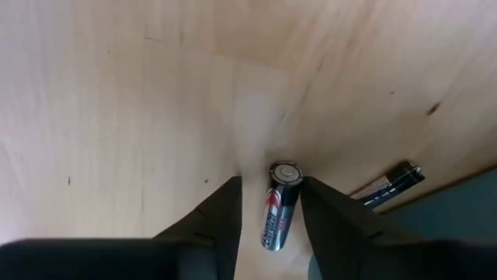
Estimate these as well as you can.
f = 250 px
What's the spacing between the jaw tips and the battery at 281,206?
10 mm
